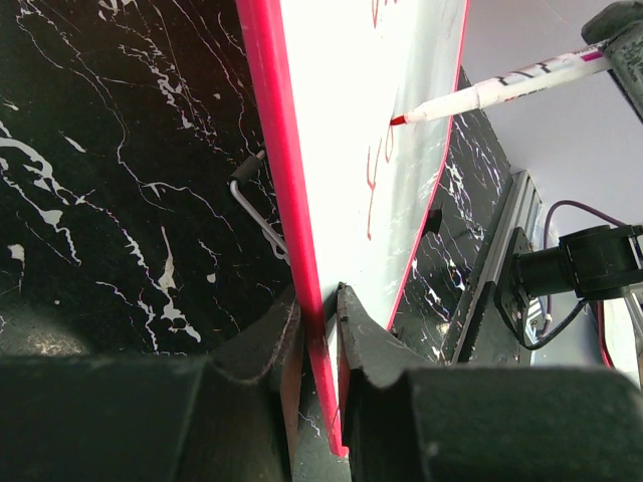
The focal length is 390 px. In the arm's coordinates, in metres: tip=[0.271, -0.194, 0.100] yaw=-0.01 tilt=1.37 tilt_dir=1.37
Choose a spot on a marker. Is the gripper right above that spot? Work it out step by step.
Marker: at (573, 65)
Where the gripper would land: (201, 332)
Offset right in the picture ≈ 0.036 m
Offset up in the picture ≈ 0.073 m
Picture right, in the arm's axes = (cos(yaw), sin(yaw)) = (cos(-0.01), sin(-0.01)) = (1.000, -0.010)
Picture up, in the arm's axes = (-sin(yaw), cos(yaw)) = (0.010, 1.000)
Move = offset right · picture right + offset up · picture up = 0.036 · (1.000, -0.010) + 0.073 · (0.010, 1.000) = (0.037, 0.073) m
Target = tip + move = (0.271, -0.194) + (0.037, 0.073) = (0.308, -0.121) m
Distance to move = √(0.037² + 0.073²) = 0.082 m
Lined up (within 0.02 m)? 0.082 ≥ 0.02, so no
